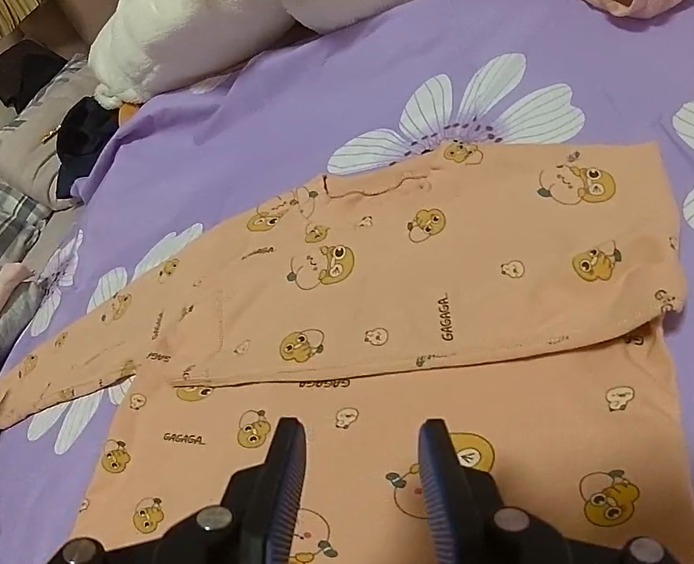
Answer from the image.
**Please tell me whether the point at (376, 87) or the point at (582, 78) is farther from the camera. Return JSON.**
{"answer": "point at (376, 87)"}

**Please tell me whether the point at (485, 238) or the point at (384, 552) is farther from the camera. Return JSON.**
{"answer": "point at (485, 238)"}

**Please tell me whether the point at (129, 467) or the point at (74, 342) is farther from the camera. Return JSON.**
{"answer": "point at (74, 342)"}

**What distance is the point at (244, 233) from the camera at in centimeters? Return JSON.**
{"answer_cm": 38.7}

